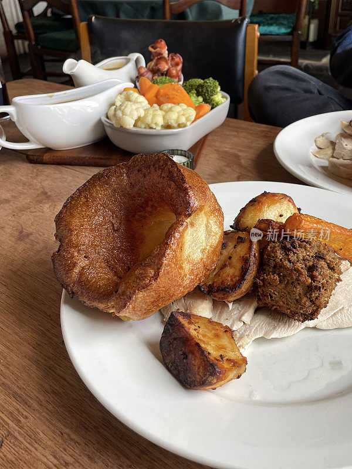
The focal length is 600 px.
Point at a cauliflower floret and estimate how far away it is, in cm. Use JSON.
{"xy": [125, 114], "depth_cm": 92.3}
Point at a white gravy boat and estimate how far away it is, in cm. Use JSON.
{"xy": [104, 69], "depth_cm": 120.6}
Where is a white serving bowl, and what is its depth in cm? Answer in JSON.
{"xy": [166, 135], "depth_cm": 92.1}
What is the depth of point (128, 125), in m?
0.925
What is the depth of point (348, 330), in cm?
64.4
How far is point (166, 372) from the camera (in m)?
0.601
